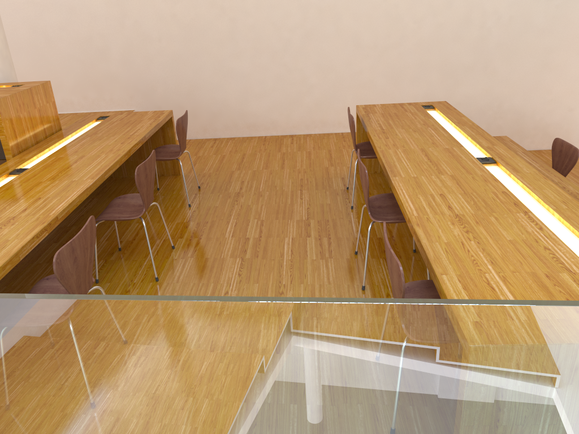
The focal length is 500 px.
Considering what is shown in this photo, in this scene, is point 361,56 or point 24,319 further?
point 361,56

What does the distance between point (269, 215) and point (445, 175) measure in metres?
1.51

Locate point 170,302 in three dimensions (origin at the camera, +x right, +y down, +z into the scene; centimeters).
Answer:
(-32, 23, 135)

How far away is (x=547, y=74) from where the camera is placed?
18.0ft

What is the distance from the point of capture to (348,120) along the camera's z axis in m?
5.76

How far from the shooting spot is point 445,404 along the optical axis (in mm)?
1404

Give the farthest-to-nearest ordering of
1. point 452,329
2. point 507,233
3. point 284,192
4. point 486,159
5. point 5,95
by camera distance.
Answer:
point 284,192, point 5,95, point 486,159, point 507,233, point 452,329

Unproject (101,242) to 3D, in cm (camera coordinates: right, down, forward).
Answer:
(-130, 17, 348)

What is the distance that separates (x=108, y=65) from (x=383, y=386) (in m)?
5.22

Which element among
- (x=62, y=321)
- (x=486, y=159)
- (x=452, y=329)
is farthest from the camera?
(x=486, y=159)

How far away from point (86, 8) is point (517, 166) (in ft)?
15.5

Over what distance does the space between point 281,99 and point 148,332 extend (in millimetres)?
4596

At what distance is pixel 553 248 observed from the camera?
6.02 feet

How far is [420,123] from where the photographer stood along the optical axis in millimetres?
3603

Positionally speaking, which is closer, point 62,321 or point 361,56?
point 62,321

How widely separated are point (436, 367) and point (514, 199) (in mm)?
1204

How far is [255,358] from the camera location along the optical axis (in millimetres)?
1404

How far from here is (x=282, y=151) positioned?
5.25 m

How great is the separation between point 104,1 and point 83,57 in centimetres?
65

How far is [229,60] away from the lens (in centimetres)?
552

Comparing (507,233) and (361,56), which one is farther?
(361,56)

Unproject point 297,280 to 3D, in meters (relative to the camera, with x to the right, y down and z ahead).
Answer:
(0.04, 0.37, 2.88)

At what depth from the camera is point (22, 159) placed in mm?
3292
